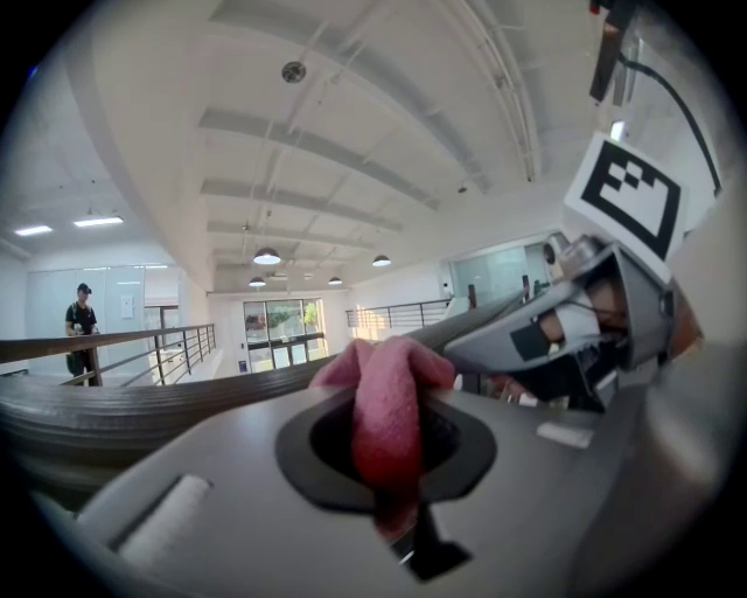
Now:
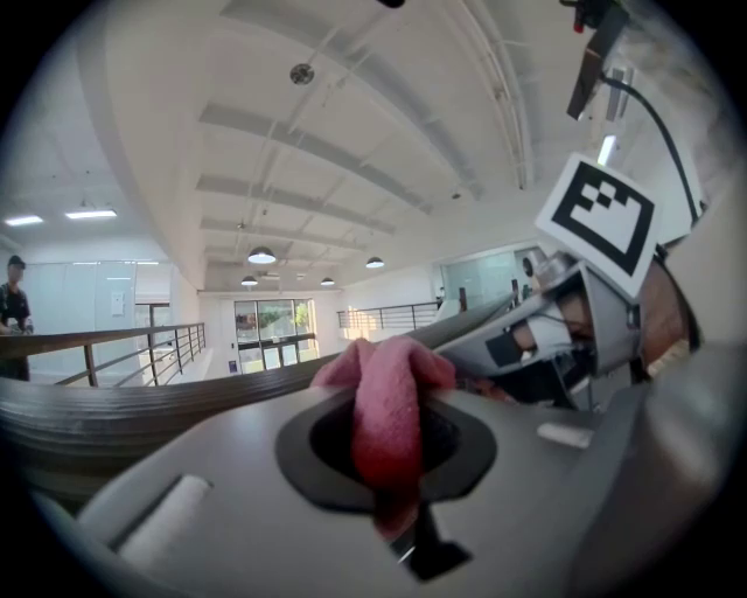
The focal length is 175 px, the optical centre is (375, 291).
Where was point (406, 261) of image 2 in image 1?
[414, 258]
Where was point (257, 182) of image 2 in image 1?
[260, 184]
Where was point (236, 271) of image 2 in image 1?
[244, 272]
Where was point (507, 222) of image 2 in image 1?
[516, 216]
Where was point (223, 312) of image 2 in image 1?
[233, 313]
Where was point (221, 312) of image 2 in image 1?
[230, 313]
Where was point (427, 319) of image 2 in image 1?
[436, 317]
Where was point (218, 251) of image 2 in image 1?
[227, 253]
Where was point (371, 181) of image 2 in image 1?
[375, 178]
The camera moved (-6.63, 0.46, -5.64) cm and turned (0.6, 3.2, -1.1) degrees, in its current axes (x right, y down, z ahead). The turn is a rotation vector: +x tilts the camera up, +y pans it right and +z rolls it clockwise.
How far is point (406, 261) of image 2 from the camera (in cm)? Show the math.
Same point in image 1: (414, 258)
Lens distortion: small
Without the rotation = (414, 258) rotated by (-0.6, -3.2, 1.1) degrees = (404, 261)
Shift in x = 404 - 406 = -2 px, too small to triangulate
Estimated depth: about 569.2 cm
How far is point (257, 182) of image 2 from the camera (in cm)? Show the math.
Same point in image 1: (260, 184)
Lens distortion: too large to triangulate
Estimated depth: about 284.8 cm
